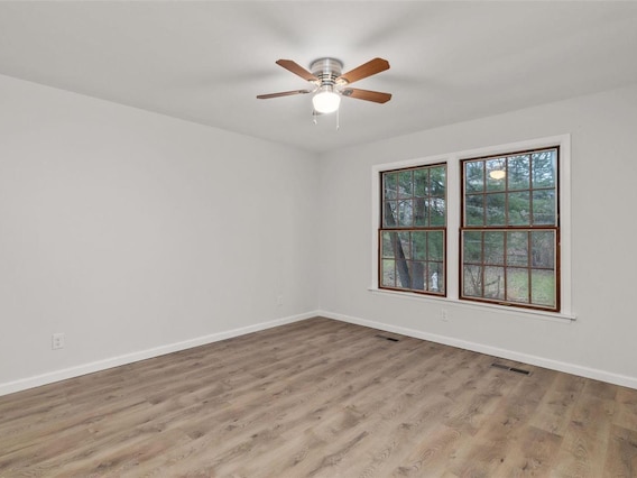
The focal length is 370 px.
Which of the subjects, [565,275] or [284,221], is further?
[284,221]

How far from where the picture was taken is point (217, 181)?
14.2ft

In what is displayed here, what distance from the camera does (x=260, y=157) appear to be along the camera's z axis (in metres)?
4.81

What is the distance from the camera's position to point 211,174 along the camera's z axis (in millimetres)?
4266

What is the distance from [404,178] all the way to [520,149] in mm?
1394

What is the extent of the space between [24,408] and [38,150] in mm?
2020

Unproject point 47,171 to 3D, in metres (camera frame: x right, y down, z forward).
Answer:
(-2.30, -0.58, 3.07)

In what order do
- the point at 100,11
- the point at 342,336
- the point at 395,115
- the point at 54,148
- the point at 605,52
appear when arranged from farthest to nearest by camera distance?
the point at 342,336, the point at 395,115, the point at 54,148, the point at 605,52, the point at 100,11

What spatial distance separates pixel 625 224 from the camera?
3.18m

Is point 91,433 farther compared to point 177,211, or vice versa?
point 177,211

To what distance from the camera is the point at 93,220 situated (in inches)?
131

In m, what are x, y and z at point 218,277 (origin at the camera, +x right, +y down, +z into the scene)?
(-1.20, 0.46, 4.35)

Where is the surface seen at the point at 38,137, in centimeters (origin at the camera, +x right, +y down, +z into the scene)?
(-234, -85, 302)

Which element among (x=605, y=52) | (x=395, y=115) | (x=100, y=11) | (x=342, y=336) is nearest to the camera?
(x=100, y=11)

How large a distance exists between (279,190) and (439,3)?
3.31 meters

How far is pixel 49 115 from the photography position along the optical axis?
10.1 feet

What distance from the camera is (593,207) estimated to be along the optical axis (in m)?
3.33

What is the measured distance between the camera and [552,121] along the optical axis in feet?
11.6

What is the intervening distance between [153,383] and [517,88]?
13.1 ft

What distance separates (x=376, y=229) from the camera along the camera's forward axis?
4.97m

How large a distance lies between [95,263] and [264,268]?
2023 millimetres

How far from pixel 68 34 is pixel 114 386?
2.62 meters
